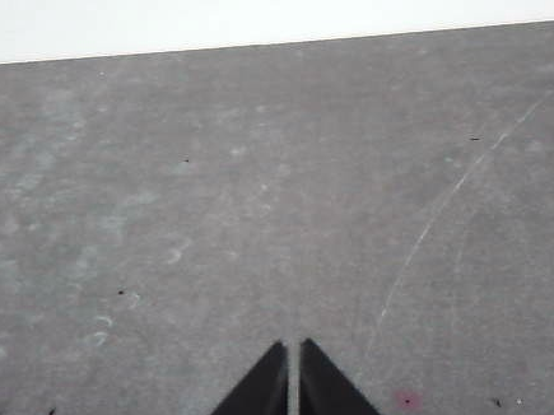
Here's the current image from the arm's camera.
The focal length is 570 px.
Of the pair pixel x=259, y=247 and pixel x=381, y=107, the one farther out is pixel x=381, y=107.
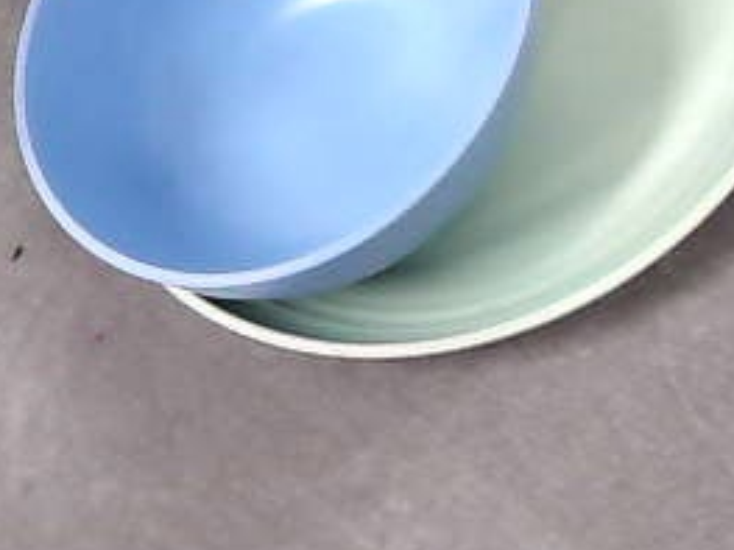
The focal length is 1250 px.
Of the pair pixel x=534, y=501 and pixel x=160, y=297, the one farther out is pixel x=160, y=297.
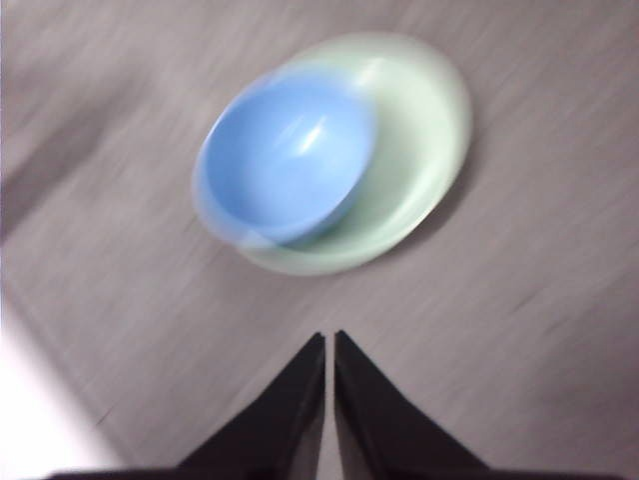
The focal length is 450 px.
Of the pair pixel x=128, y=432 and pixel x=164, y=68, the one farther out is pixel x=164, y=68.
